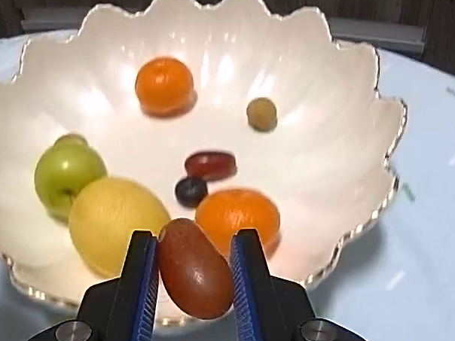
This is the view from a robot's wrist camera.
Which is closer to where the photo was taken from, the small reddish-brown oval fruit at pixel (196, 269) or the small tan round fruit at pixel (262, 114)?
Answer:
the small reddish-brown oval fruit
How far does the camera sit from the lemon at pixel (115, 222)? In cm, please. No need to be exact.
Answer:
23 cm
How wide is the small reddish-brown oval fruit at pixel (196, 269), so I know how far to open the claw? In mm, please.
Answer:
17 mm
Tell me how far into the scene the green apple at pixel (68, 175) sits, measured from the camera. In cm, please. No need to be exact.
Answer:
27 cm
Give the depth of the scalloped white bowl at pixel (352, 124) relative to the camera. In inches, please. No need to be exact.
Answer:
11 in
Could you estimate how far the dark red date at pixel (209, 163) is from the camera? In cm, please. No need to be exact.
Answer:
30 cm
